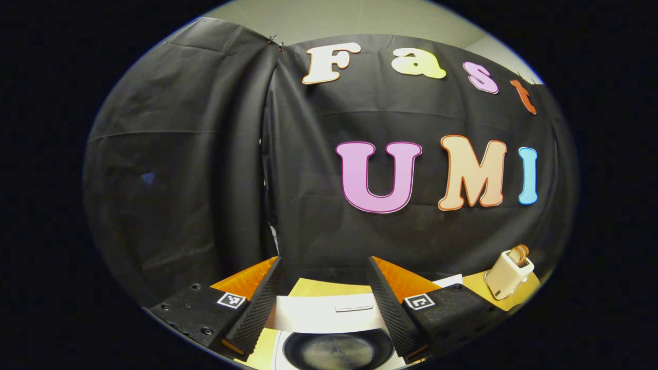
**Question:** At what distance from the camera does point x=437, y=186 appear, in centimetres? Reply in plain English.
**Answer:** Seen from the camera, point x=437, y=186 lies at a depth of 50 cm.

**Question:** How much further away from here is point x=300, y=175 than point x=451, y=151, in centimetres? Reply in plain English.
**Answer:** The camera's distance to point x=300, y=175 is greater than its distance to point x=451, y=151 by 18 cm.

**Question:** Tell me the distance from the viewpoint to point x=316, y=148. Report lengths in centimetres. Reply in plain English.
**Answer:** The camera is separated from point x=316, y=148 by 64 cm.

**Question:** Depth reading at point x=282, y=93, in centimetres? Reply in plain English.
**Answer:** The camera sees point x=282, y=93 at a depth of 64 cm.

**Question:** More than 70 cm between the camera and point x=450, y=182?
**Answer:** No.

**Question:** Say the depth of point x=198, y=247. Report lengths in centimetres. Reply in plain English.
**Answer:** The camera's distance to point x=198, y=247 comes out to 34 cm.

